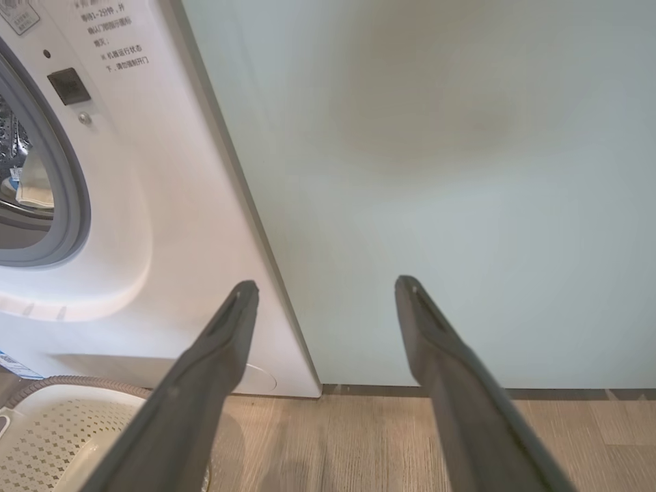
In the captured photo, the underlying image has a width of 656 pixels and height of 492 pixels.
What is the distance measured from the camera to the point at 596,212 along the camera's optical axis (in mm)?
227

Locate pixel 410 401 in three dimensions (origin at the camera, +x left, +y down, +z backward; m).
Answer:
(-0.120, 0.228, -0.492)

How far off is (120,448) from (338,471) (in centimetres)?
46.2

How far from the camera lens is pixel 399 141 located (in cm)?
20.6

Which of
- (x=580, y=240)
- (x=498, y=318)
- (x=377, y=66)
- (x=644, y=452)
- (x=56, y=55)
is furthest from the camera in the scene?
(x=644, y=452)

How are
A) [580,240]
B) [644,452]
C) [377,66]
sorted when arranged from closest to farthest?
1. [377,66]
2. [580,240]
3. [644,452]

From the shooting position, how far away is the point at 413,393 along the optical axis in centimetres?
49.6

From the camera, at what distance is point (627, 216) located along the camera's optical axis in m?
0.226

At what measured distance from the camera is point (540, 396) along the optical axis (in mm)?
467

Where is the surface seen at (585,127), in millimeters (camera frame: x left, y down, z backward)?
(-149, -69, -189)

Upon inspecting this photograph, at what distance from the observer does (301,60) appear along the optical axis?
0.593ft

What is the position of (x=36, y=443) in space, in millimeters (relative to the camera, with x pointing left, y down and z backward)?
(412, 280, -452)

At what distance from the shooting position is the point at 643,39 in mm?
157

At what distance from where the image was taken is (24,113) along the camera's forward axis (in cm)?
23.4

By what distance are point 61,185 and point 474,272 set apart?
1.171 ft

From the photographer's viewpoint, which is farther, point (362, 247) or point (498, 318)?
point (498, 318)

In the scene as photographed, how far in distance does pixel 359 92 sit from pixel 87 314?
0.414m

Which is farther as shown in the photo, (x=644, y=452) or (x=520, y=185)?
(x=644, y=452)

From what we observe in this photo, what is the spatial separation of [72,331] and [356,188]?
0.439m

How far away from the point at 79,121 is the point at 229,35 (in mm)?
140

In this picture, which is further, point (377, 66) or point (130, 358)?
point (130, 358)

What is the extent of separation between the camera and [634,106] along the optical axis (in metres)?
0.178

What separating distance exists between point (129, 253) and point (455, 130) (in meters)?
0.311
